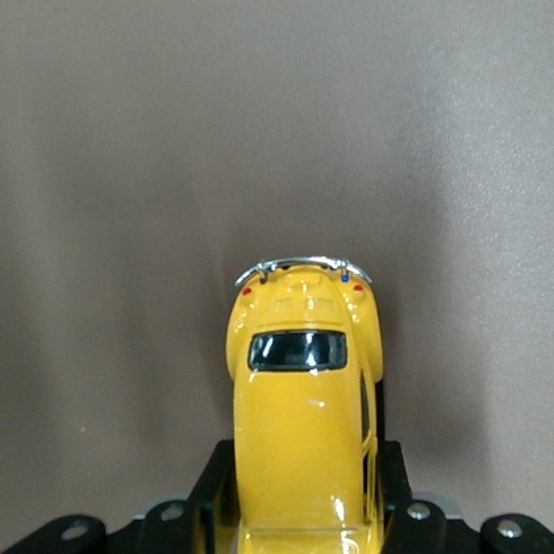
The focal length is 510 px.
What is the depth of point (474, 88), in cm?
14.9
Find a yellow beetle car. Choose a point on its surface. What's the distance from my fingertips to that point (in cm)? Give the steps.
Where the fingertips would meet: pixel (307, 468), depth ≈ 16.4 cm
Yellow beetle car: pixel (304, 345), depth ≈ 12.6 cm
Ahead = object depth - fingertip depth = 12.6 - 16.4 = -3.8 cm
Right of the fingertips ≈ 0.2 cm
Down from the fingertips ≈ -4.5 cm
Total distance = sqrt(ahead^2 + right^2 + down^2) = sqrt((-3.8)^2 + 0.2^2 + (-4.5)^2) = 5.9 cm
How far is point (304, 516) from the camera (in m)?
0.13
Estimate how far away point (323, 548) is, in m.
0.13
